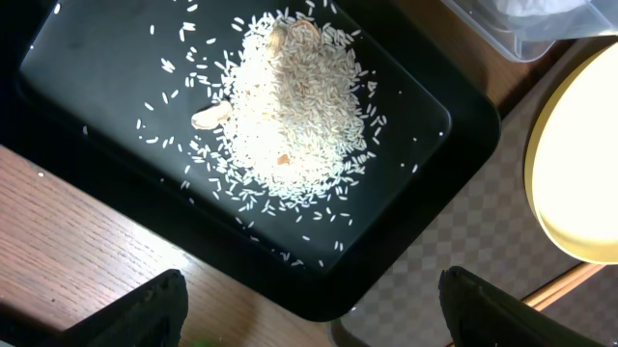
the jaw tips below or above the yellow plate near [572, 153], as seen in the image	Below.
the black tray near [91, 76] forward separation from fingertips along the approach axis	128 mm.
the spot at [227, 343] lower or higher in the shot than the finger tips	Lower.
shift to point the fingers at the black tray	Left by 136 mm / up by 42 mm.
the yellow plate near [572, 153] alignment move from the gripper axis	Right by 205 mm / down by 21 mm.
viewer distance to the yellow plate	244 mm.
